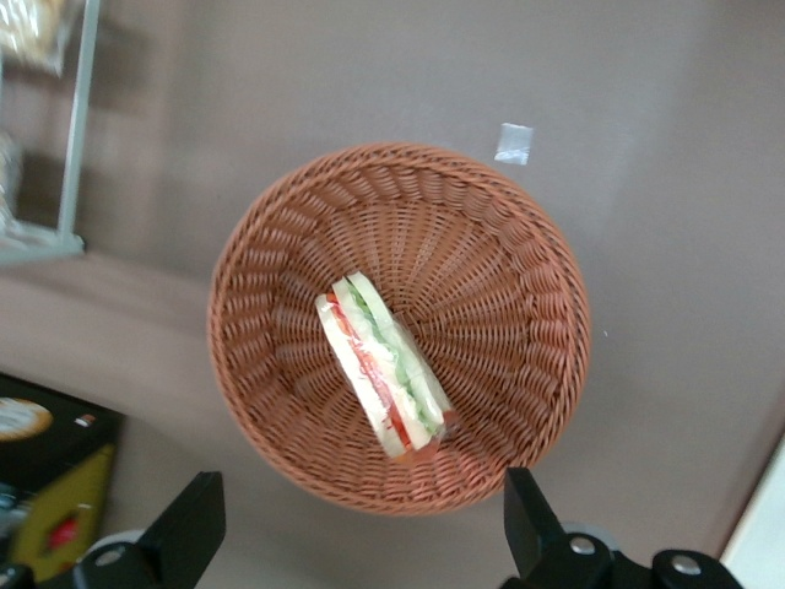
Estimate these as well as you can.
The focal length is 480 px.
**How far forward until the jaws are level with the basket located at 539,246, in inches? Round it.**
Roughly 8 inches.

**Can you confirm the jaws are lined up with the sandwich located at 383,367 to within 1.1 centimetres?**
No.

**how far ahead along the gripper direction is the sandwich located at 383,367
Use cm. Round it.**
Roughly 17 centimetres.

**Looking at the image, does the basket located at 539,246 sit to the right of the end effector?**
Yes.

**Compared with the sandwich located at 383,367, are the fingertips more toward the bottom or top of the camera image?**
Bottom.

